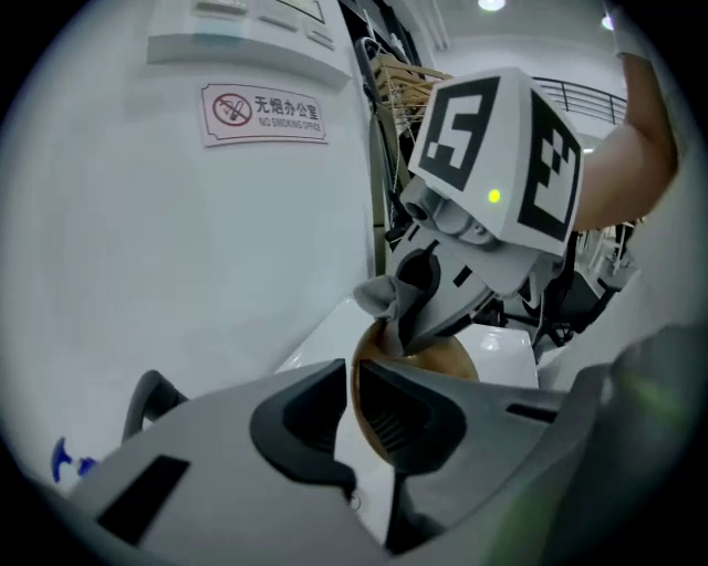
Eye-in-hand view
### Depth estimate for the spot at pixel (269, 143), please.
It's about 22 cm away.

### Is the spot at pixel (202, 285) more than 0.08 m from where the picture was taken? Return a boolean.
true

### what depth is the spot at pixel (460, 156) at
Roughly 7 cm from the viewpoint.

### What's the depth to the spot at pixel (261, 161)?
That's 22 cm.

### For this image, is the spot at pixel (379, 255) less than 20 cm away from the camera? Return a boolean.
false

